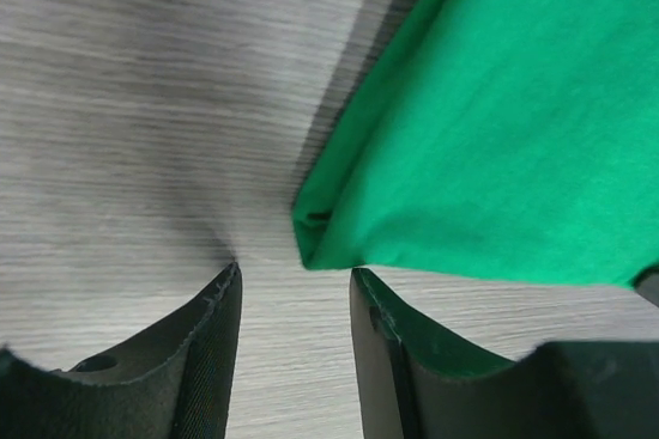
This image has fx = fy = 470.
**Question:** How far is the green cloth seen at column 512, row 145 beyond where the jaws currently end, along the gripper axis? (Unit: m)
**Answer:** Approximately 0.027 m.

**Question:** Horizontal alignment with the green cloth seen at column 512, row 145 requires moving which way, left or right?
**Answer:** Right.

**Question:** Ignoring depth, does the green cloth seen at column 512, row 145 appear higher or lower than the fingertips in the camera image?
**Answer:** Higher.

